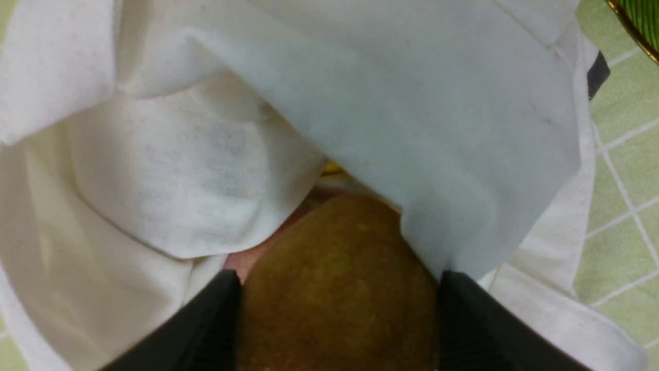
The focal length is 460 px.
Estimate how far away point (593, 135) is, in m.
0.228
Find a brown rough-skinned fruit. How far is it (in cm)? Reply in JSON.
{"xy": [340, 308], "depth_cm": 9.5}
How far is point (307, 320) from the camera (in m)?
0.095
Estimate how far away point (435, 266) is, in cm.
11.6
